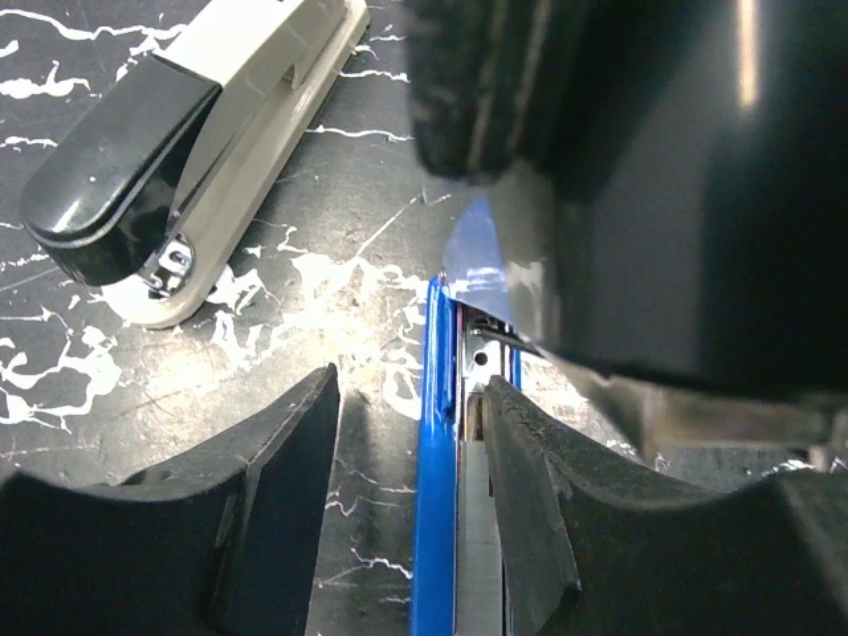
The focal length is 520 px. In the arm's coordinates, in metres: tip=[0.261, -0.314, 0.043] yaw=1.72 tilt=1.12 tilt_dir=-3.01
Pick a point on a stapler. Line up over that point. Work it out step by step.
Stapler: pixel (142, 204)
Going straight down, the gripper lands at: (406, 398)
Error right in the image ≈ -0.072 m
Error up in the image ≈ 0.045 m
Image right, in the arm's axes = (cos(yaw), sin(yaw)) = (cos(1.72), sin(1.72)) = (-0.149, 0.989)
Image up, in the arm's axes = (-sin(yaw), cos(yaw)) = (-0.989, -0.149)
Move = error right × image right + error up × image up = -0.072 × (-0.149, 0.989) + 0.045 × (-0.989, -0.149) = (-0.034, -0.078) m
Goal = tip + move = (0.261, -0.314) + (-0.034, -0.078) = (0.227, -0.392) m
Distance to move = √((-0.034)² + (-0.078)²) = 0.085 m
Lined up to begin with (within 0.02 m)? 0.085 ≥ 0.02, so no
